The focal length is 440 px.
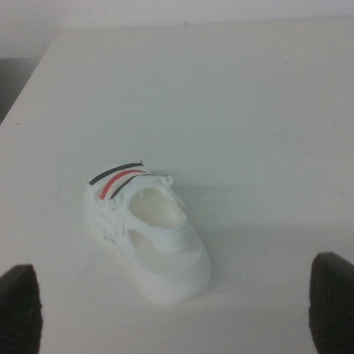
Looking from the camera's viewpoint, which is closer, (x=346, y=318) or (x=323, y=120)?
(x=346, y=318)

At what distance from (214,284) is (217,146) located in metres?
0.14

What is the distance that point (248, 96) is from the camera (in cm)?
43.6

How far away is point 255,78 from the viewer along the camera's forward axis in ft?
1.52

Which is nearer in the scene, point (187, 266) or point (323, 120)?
point (187, 266)

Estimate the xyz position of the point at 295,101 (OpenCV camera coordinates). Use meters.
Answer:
(0.111, -0.071, 0.422)

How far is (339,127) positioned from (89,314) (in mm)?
258

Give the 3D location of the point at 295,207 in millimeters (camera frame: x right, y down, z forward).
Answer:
(82, 21, 310)

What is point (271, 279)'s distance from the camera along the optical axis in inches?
10.36

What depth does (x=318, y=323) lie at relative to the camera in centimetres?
11.3

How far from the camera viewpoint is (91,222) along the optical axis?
29.9cm

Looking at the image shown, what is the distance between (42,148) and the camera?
0.40 m

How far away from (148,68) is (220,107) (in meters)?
0.12

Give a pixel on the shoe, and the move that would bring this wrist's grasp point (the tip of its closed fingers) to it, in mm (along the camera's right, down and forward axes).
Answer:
(146, 239), offset (-20, 7, 142)

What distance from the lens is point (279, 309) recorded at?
0.810 feet

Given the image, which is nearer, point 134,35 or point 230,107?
point 230,107

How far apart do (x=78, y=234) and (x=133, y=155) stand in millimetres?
96

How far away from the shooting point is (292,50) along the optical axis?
0.51 metres
